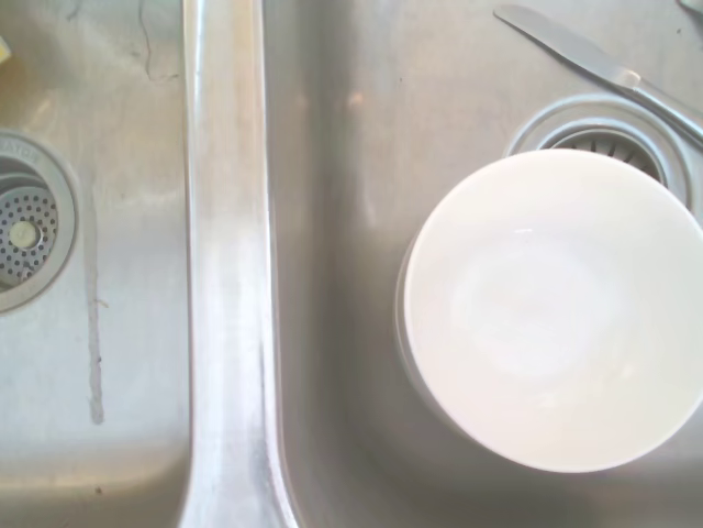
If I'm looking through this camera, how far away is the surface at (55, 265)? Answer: 16.7 inches
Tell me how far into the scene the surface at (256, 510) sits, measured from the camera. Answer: 8.7 inches
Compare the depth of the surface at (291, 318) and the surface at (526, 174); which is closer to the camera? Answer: the surface at (291, 318)
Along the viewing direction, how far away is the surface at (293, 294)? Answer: 10.6 inches
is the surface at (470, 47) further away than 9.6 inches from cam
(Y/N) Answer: Y
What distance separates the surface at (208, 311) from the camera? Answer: 8.8 inches
